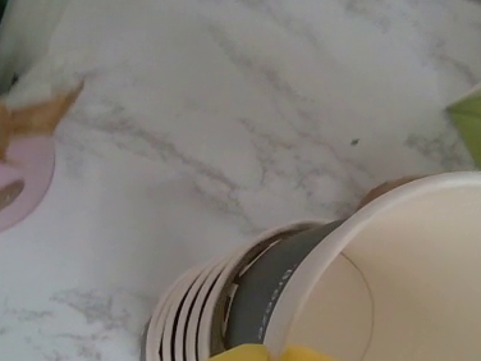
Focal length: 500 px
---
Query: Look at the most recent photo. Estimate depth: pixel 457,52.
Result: ~48.7 centimetres.
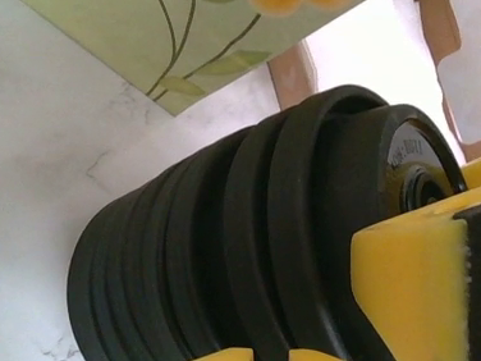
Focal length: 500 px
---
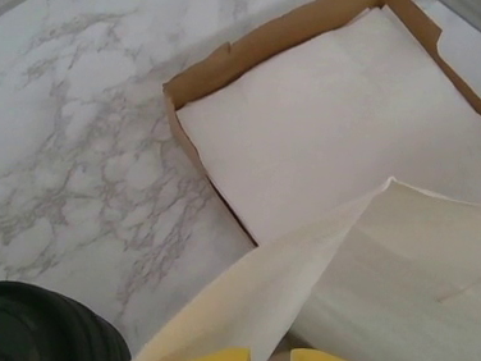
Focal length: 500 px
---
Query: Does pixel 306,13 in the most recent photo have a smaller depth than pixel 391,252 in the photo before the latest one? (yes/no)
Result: No.
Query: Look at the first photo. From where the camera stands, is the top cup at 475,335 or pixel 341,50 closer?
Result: The top cup at 475,335.
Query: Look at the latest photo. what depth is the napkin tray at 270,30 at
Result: ~37.3 centimetres.
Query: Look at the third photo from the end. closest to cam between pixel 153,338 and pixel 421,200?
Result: Pixel 421,200.
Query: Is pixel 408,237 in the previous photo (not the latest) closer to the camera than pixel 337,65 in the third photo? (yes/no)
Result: Yes.
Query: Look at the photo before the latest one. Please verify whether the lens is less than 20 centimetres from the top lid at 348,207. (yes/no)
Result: Yes.
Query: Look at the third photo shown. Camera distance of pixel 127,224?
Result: ~36.2 centimetres.
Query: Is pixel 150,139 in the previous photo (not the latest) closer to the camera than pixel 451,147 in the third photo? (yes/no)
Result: Yes.
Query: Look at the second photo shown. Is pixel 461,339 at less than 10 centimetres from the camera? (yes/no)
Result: Yes.
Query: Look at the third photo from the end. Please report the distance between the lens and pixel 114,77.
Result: ~36.8 centimetres.
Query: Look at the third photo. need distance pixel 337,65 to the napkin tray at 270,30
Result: ~5.8 centimetres.
